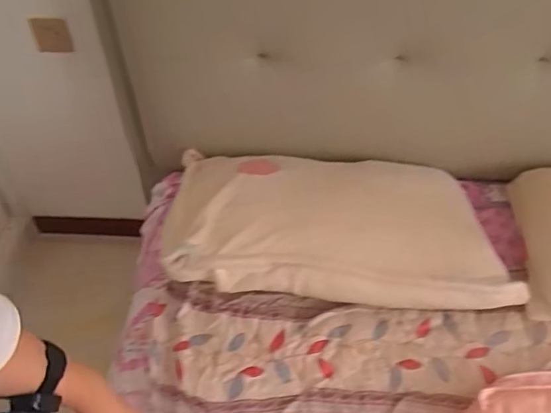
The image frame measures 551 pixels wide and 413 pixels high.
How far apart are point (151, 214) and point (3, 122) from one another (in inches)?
44.56

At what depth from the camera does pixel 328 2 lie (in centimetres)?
155.5

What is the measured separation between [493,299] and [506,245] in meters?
0.25

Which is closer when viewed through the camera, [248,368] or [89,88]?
[248,368]

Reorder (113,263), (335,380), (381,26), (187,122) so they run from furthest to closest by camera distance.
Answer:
(187,122)
(113,263)
(381,26)
(335,380)

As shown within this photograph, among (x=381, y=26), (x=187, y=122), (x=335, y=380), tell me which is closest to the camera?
(x=335, y=380)

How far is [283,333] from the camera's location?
39.68 inches

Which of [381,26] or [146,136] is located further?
[146,136]

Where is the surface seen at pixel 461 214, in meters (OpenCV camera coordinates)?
(0.378, 0.015, 1.080)

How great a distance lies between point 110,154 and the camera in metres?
2.20

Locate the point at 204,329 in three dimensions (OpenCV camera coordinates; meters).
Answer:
(-0.137, 0.238, 1.020)

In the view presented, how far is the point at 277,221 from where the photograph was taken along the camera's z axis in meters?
1.00

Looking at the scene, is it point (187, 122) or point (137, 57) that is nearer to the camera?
point (137, 57)

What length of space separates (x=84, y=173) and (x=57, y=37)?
41.36 inches

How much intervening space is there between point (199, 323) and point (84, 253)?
980 millimetres

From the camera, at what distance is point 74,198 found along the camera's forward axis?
94.77 inches

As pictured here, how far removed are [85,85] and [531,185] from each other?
58.25 inches

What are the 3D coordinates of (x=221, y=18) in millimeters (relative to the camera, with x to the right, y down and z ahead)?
(-161, -561, 1585)

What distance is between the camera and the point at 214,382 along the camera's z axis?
95.7 centimetres

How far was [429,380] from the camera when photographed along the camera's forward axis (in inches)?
37.24

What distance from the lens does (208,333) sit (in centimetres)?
101.6

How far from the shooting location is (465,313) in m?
1.03

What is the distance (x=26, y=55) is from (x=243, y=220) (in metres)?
1.20
